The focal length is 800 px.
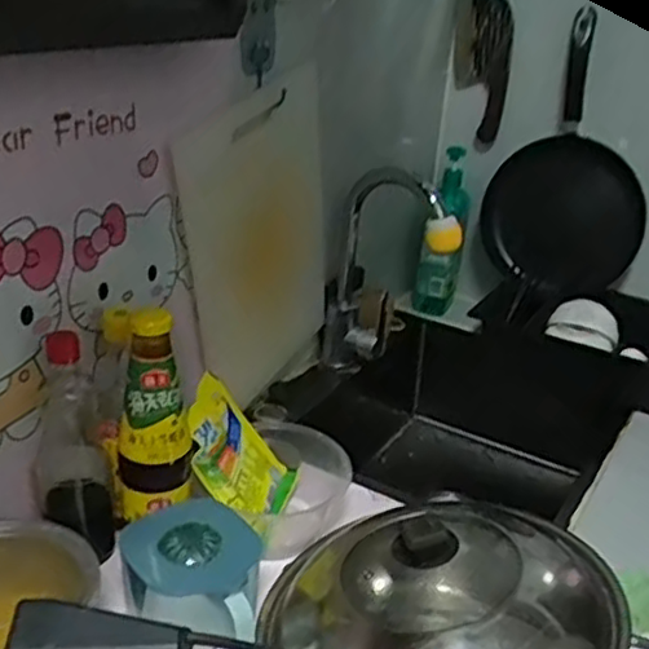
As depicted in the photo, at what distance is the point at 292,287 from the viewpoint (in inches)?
42.02

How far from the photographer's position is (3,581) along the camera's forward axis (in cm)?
67.6

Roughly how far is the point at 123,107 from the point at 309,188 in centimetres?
30.1

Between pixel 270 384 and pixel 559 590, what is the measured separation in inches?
19.81

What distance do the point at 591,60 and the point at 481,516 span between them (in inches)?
26.65

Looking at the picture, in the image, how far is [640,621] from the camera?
752 millimetres

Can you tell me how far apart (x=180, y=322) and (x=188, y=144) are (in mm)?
201

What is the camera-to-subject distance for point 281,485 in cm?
88.3

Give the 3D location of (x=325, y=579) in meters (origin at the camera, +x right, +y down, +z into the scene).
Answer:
(0.001, 0.251, 0.784)

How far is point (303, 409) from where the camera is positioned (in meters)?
1.114

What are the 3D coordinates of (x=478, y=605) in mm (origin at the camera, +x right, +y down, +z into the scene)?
(144, 263, 742)

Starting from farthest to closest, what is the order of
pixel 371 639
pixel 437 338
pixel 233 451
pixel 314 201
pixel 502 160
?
pixel 437 338, pixel 502 160, pixel 314 201, pixel 233 451, pixel 371 639

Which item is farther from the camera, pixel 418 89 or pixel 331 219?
pixel 418 89

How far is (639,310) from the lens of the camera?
1315 millimetres

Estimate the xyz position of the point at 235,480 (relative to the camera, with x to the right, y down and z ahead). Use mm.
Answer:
(-91, 160, 825)

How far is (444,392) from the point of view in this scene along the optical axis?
4.673 feet

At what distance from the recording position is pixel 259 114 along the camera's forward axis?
89.4 cm

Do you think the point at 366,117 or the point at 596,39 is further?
the point at 366,117

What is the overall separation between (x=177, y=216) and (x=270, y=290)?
0.232 m

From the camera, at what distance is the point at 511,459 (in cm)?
129.8

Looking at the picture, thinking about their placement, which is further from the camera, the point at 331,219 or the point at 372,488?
the point at 331,219

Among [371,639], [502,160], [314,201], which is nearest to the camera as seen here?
[371,639]

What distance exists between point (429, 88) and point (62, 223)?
2.534 feet
